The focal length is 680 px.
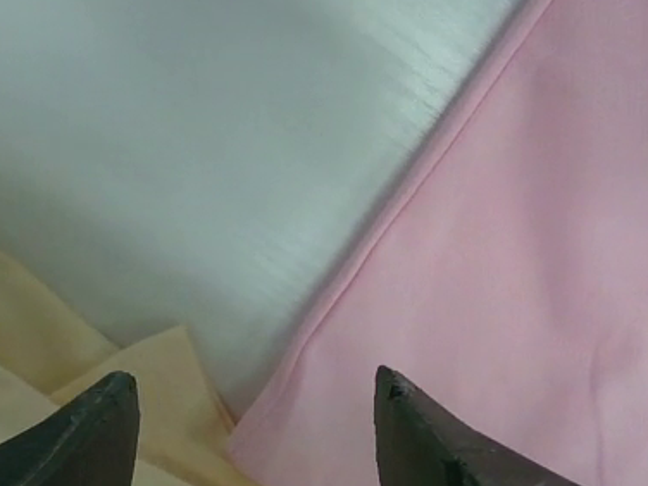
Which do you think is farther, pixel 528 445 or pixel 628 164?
pixel 528 445

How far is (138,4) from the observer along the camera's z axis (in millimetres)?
179

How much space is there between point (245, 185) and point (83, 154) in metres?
0.05

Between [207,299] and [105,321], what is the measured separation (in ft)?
0.11

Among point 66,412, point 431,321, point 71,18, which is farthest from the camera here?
point 431,321

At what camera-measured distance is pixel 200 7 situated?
18.0 centimetres

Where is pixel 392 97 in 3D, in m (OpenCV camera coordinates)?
(0.018, -0.039, 0.188)

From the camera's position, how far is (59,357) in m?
0.19

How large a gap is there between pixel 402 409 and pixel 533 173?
10.1cm

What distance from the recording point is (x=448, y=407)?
0.22m

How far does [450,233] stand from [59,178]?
0.12 metres

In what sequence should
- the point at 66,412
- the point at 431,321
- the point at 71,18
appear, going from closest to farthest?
the point at 66,412 → the point at 71,18 → the point at 431,321

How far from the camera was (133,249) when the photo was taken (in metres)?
0.20

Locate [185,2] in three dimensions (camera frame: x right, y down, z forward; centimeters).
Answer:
(-3.7, -6.3, 17.9)

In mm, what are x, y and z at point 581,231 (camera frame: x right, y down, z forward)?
(73, -3, 202)

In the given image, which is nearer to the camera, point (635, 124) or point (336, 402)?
point (635, 124)

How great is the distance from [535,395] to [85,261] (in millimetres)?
148

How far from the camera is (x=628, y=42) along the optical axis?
0.19m

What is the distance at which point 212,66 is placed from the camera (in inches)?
7.25

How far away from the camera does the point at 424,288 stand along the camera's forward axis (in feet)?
0.68

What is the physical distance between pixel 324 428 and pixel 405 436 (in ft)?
0.36

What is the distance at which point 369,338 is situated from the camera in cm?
21.1
